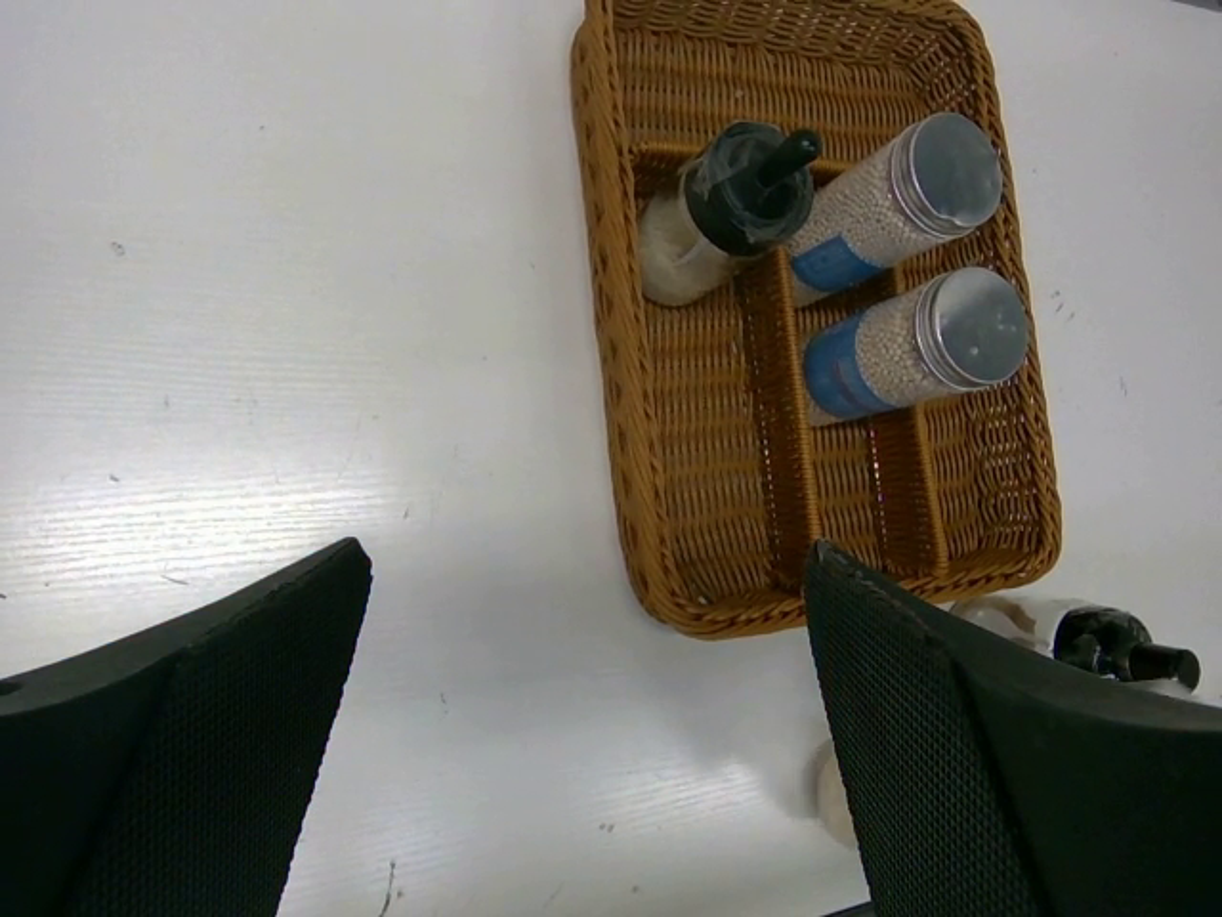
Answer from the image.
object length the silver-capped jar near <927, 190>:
0.117m
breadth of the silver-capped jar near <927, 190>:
0.055m
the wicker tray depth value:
0.486m
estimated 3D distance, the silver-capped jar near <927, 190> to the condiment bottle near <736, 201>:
0.090m
